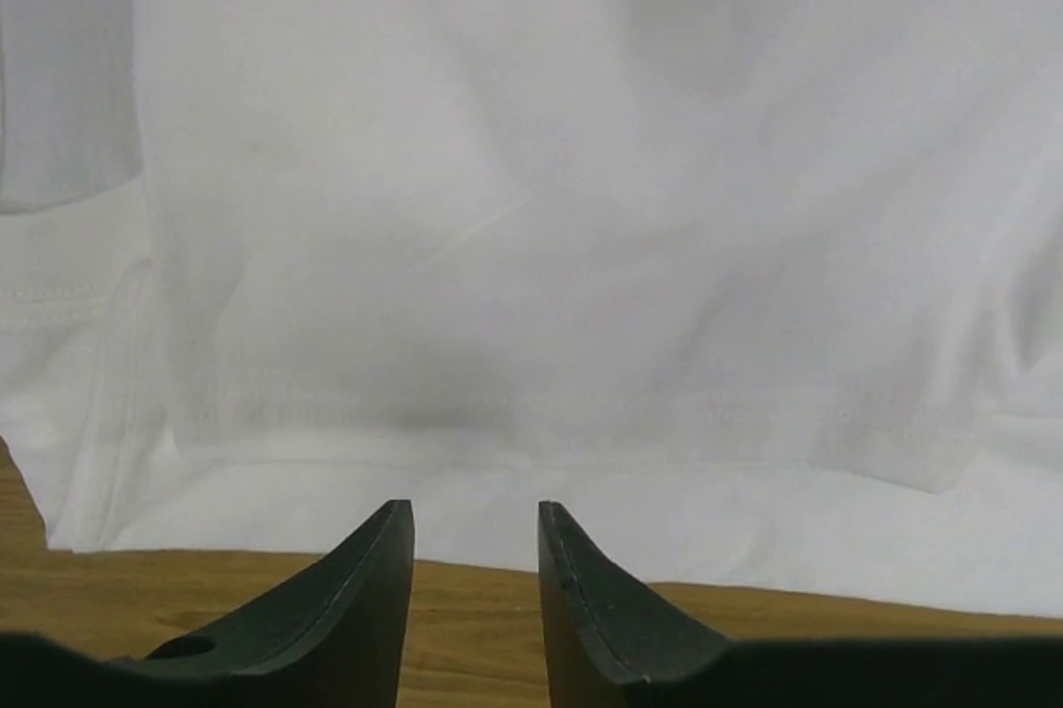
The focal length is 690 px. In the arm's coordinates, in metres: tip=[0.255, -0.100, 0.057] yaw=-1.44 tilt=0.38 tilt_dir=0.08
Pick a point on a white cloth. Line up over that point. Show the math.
White cloth: pixel (652, 263)
Spot straight below the gripper: (475, 431)
Error right in the image ≈ 0.042 m
Error up in the image ≈ 0.045 m
Image right, in the arm's axes = (cos(yaw), sin(yaw)) = (cos(-1.44), sin(-1.44)) = (0.130, -0.991)
Image up, in the arm's axes = (-sin(yaw), cos(yaw)) = (0.991, 0.130)
Move = error right × image right + error up × image up = 0.042 × (0.130, -0.991) + 0.045 × (0.991, 0.130) = (0.050, -0.036) m
New position = tip + move = (0.255, -0.100) + (0.050, -0.036) = (0.305, -0.136) m
Length of the move = √(0.050² + (-0.036)²) = 0.062 m
Lined up to begin with (within 0.02 m)? 0.062 ≥ 0.02, so no
